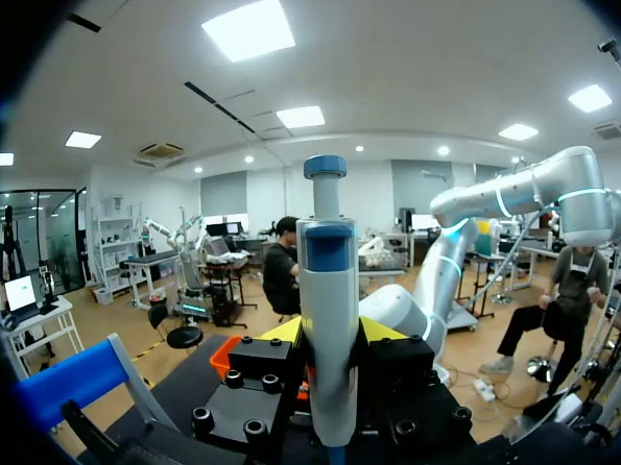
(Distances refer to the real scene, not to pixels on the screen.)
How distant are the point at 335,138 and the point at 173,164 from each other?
342.4cm

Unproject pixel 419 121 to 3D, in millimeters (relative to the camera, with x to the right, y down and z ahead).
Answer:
(1655, -1761, 2853)

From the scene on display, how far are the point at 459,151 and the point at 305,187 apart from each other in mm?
3721

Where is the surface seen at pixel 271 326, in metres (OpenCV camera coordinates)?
(-0.448, 1.056, 2.314)

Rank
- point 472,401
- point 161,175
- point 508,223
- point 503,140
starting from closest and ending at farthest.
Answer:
1. point 472,401
2. point 503,140
3. point 508,223
4. point 161,175

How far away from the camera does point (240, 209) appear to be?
18.293 ft

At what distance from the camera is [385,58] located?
1.510 metres

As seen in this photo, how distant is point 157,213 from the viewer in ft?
14.561

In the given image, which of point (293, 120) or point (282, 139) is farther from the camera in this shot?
point (282, 139)

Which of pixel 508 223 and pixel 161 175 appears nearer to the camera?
pixel 508 223

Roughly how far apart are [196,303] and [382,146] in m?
4.135

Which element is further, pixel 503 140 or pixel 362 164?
pixel 362 164

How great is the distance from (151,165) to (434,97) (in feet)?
16.558

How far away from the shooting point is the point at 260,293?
135.43 inches

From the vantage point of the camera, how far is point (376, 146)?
402.9cm

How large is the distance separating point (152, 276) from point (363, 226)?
5077 millimetres

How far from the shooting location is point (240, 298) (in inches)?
122.63

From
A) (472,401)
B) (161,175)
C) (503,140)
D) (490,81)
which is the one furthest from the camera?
(161,175)

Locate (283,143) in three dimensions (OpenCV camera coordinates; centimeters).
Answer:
(-50.9, -160.7, 376.5)

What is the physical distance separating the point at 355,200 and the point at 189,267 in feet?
12.821

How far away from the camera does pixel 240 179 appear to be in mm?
5534

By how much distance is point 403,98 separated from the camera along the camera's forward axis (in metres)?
2.233

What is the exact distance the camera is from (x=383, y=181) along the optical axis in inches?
198.79
